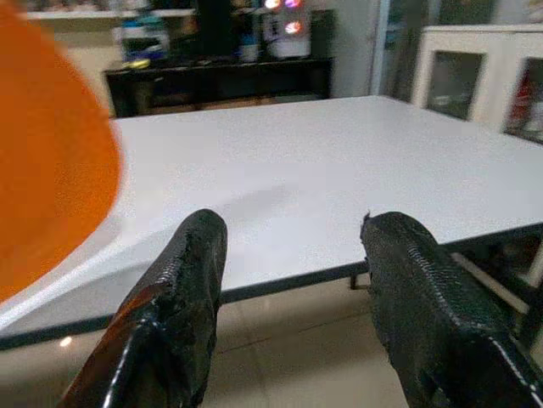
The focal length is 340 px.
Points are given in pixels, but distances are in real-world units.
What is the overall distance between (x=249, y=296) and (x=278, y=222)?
0.11 metres

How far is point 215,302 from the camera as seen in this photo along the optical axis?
0.256 feet

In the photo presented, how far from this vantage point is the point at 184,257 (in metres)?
0.07

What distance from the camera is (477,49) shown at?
1032 mm

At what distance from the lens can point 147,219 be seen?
380mm

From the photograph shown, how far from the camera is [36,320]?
0.838ft

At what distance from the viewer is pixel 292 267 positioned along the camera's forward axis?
0.30 meters

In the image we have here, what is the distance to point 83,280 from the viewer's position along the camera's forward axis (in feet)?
0.96

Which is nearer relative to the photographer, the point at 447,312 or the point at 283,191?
the point at 447,312

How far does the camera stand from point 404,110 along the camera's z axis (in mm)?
830

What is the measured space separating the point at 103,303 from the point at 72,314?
0.02 meters

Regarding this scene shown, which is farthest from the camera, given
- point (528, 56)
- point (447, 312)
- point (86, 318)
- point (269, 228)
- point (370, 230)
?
point (528, 56)

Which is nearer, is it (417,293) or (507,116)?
(417,293)

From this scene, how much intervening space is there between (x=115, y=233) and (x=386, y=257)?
1.082 ft

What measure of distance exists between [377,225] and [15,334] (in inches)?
10.78

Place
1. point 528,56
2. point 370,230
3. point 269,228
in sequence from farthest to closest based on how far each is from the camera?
point 528,56 > point 269,228 > point 370,230

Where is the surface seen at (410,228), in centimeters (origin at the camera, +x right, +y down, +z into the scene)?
(3.2, 0.7, 7.9)

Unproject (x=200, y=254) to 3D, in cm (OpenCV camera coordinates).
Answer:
(-1.5, 1.2, 7.4)

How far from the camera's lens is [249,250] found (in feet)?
1.07

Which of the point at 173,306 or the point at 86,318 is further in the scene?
the point at 86,318

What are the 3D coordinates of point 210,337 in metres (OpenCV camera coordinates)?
(-0.013, 0.029, 0.073)

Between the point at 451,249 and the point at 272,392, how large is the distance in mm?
719

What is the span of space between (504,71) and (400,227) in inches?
44.59
